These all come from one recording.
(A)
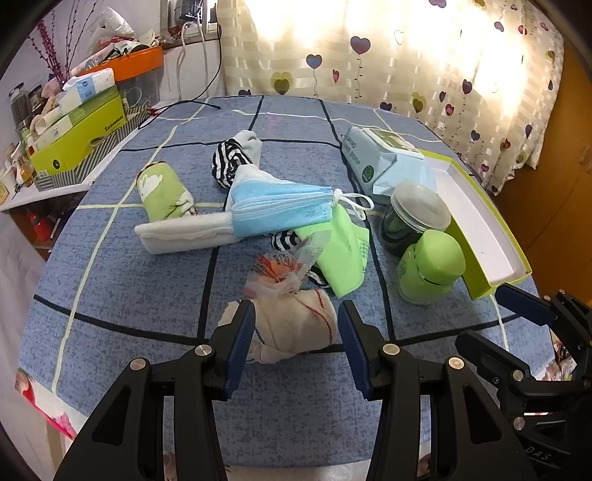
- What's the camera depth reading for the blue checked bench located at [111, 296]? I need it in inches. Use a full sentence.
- The blue checked bench located at [111, 296] has a depth from the camera of 6.7 inches.
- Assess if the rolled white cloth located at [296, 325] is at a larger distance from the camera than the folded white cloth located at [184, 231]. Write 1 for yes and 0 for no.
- 0
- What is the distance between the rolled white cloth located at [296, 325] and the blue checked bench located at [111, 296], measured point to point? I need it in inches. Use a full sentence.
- The segment joining the rolled white cloth located at [296, 325] and the blue checked bench located at [111, 296] has a length of 7.4 inches.
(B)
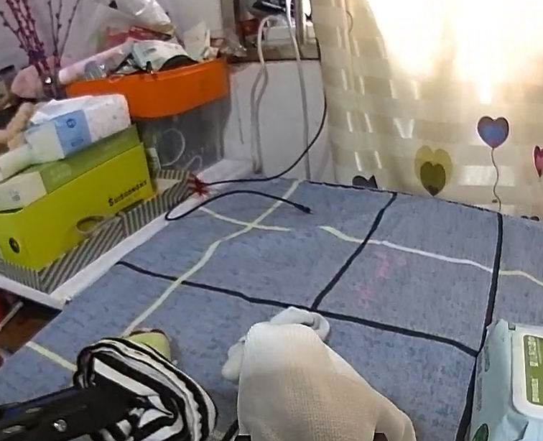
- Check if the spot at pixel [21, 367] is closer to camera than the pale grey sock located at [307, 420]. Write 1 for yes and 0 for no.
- 0
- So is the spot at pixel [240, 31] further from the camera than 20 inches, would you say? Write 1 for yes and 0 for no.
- 1
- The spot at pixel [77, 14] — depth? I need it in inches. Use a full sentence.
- Measured from the camera, the spot at pixel [77, 14] is 31.6 inches away.
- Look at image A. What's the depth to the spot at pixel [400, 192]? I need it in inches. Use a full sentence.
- Measured from the camera, the spot at pixel [400, 192] is 8.3 inches away.
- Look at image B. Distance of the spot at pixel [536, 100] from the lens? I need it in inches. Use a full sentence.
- The distance between the lens and the spot at pixel [536, 100] is 21.9 inches.
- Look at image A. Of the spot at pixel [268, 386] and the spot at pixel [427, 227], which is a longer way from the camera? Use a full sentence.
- Between the spot at pixel [268, 386] and the spot at pixel [427, 227], the object deeper in the scene is the spot at pixel [427, 227].
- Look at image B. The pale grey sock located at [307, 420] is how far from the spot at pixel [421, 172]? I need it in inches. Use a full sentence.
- A straight line from the spot at pixel [421, 172] to the pale grey sock located at [307, 420] would be 24.2 inches long.
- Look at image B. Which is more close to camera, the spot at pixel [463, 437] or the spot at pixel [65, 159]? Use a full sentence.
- Between the spot at pixel [65, 159] and the spot at pixel [463, 437], the nearer to the camera turns out to be the spot at pixel [463, 437].
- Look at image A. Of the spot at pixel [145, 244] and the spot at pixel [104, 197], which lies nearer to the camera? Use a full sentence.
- Comparing how far the spot at pixel [145, 244] and the spot at pixel [104, 197] are from the camera, the nearer is the spot at pixel [145, 244].
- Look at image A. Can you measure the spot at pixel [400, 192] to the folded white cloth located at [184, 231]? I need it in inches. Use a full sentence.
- The distance from the spot at pixel [400, 192] to the folded white cloth located at [184, 231] is 8.4 inches.
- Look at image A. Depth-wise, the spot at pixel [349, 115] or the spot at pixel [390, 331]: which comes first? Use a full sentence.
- Of the two, the spot at pixel [349, 115] and the spot at pixel [390, 331], the one nearest the camera is the spot at pixel [390, 331].
